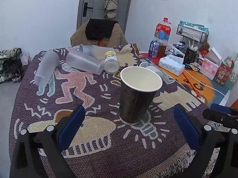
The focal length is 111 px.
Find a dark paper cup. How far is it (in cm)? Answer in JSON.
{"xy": [138, 95], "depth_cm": 19.7}
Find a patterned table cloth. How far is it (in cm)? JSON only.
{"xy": [92, 103], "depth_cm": 31.1}
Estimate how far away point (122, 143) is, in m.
0.220
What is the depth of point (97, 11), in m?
1.553
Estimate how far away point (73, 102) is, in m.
0.295
